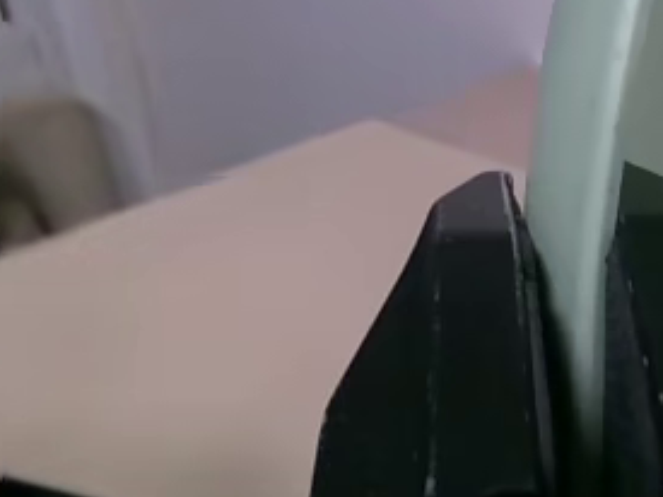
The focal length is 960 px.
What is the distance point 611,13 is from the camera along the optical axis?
68 mm

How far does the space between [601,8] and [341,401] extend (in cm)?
3.4

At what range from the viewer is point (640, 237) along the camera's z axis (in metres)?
0.07

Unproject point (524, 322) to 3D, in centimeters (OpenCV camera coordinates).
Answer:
(1.3, 0.5, 6.6)

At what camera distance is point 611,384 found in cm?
6.7

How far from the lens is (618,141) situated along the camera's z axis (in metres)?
0.07

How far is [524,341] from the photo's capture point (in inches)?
2.54

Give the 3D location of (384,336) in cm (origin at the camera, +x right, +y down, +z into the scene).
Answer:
(0.4, 0.6, 6.7)

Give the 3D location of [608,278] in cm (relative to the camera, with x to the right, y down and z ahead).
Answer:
(2.0, 0.2, 6.9)

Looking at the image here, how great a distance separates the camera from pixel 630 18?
0.07 m

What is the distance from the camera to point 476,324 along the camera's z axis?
0.216 ft

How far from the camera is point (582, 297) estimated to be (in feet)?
0.23

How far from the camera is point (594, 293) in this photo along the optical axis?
7.0 centimetres
